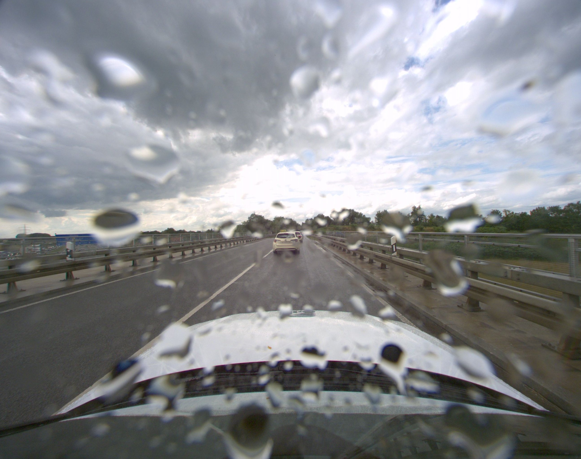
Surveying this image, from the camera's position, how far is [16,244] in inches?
313

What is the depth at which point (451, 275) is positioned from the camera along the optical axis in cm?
381

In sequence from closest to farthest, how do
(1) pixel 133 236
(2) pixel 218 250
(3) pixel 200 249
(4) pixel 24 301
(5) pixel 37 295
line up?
(4) pixel 24 301 → (5) pixel 37 295 → (1) pixel 133 236 → (3) pixel 200 249 → (2) pixel 218 250

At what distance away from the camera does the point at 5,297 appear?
16.4ft

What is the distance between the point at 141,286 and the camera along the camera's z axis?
20.2ft

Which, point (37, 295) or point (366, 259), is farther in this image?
point (366, 259)

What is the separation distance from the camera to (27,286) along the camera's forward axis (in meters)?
6.03

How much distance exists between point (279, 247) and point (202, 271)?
5824 millimetres

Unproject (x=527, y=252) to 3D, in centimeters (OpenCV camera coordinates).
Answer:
(7750, 808, 7220)

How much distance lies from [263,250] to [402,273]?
11.7m

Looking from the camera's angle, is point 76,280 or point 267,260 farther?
point 267,260

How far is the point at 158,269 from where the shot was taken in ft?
29.6

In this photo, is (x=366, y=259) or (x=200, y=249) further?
(x=200, y=249)

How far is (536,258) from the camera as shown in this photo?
71236 mm

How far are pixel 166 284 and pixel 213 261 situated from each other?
15.9 ft

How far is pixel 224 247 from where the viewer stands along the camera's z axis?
64.4ft

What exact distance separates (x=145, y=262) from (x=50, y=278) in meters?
3.54

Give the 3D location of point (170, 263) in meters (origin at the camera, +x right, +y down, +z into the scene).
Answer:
(-6.04, 1.69, 10.54)

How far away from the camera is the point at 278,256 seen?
13.3 meters

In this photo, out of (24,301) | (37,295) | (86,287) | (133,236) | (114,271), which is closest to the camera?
(24,301)

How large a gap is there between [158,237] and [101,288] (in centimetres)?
1049

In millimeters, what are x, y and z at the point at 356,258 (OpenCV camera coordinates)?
(3050, 1445, 10693)

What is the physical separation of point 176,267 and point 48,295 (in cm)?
400
